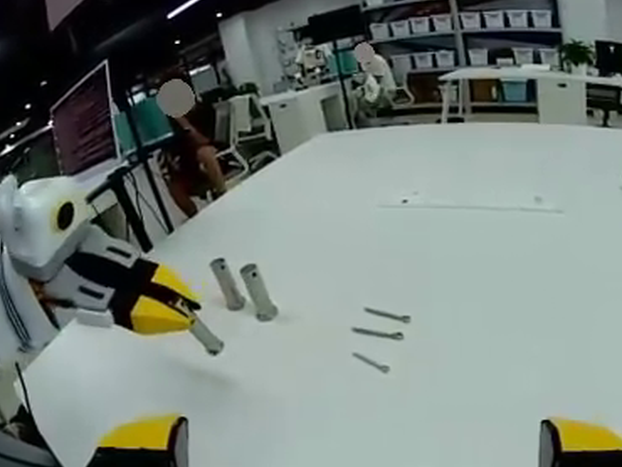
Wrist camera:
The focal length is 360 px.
- closest between the spot at <221, 110> and the spot at <500, 390>: spot at <500, 390>
- est. distance the spot at <565, 120> to the spot at <506, 14> (centimetres): 271.5
- estimated depth of the spot at <565, 120> (centimetres): 213.8
